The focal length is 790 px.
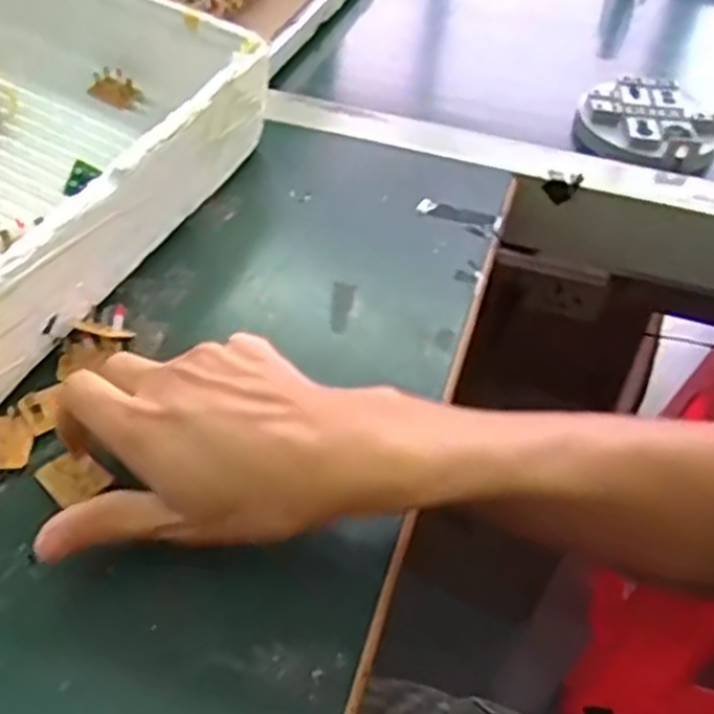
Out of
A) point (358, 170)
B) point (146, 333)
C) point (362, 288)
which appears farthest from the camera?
point (358, 170)

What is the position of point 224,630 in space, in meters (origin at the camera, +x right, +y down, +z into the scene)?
(-0.054, 0.111, 0.322)

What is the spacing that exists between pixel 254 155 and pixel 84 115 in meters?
0.112

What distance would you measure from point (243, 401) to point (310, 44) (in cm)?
45.8

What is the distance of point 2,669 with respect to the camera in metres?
0.309

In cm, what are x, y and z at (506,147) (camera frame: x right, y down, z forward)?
(10.7, -15.1, 56.9)

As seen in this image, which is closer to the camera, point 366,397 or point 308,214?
point 366,397

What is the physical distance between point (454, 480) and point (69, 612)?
0.167 meters

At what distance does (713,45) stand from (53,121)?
2.518 ft

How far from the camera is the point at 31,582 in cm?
33.1

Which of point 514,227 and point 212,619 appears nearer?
point 212,619

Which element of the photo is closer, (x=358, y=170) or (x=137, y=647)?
(x=137, y=647)

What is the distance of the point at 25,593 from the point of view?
328 mm

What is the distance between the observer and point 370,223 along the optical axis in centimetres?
50.2

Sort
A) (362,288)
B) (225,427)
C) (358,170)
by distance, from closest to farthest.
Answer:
(225,427) → (362,288) → (358,170)

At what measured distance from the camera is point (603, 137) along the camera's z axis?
56.2cm

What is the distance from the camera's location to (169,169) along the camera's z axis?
1.420 feet

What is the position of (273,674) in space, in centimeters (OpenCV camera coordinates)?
(-3.3, 12.5, 31.2)

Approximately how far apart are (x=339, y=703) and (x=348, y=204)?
30.9 cm

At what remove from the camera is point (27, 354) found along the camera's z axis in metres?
0.390

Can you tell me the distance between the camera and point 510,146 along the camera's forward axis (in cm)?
56.7

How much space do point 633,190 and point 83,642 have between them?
0.461 meters

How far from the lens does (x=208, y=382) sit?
32.2cm
